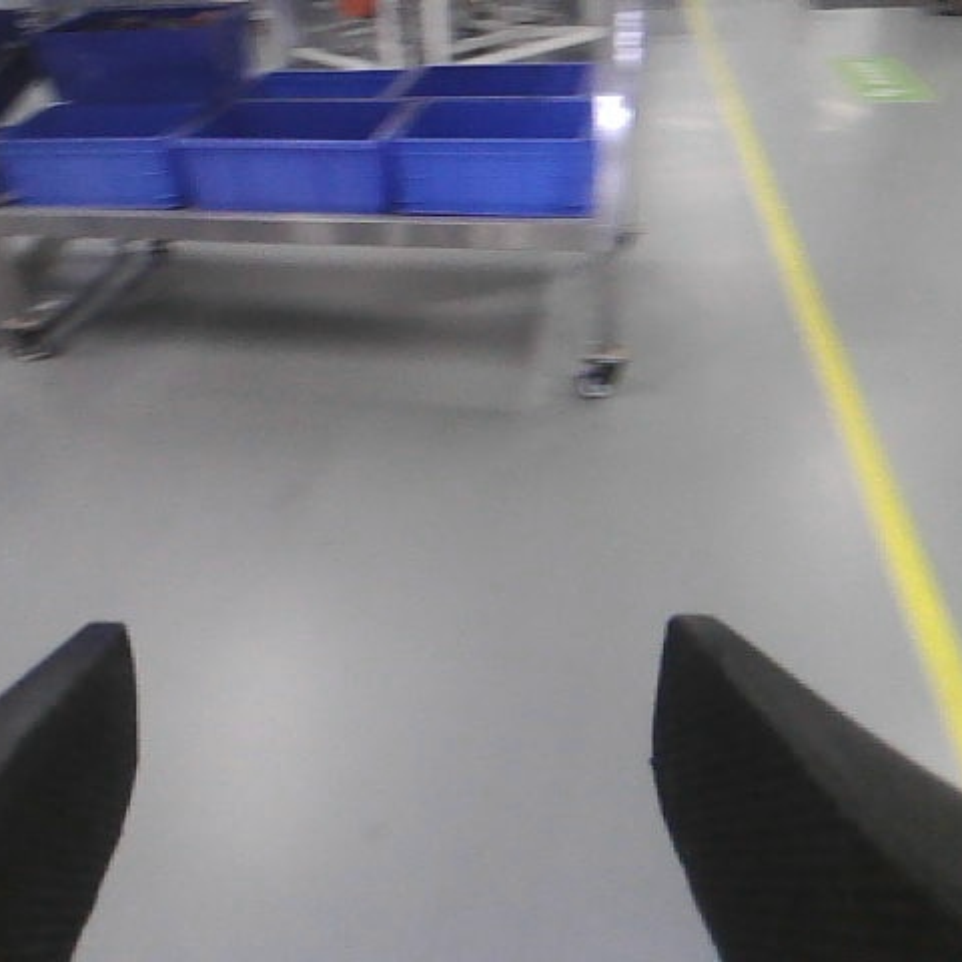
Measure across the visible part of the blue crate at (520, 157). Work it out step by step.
True size ≈ 40.7 cm
Opposite edges: (393, 157), (594, 157)
Size in pixels = 594 - 393 = 201 px
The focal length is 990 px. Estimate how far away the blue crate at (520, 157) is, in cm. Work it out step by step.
Depth = focal length * true size / size in pixels = 990 * 40.7 / 201 = 200.5 cm
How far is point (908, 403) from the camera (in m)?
2.054
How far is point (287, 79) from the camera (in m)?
2.557
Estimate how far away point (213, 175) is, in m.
2.150
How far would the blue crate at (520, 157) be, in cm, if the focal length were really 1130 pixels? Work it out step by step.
Depth = focal length * true size / size in pixels = 1130 * 40.7 / 201 = 228.8 cm
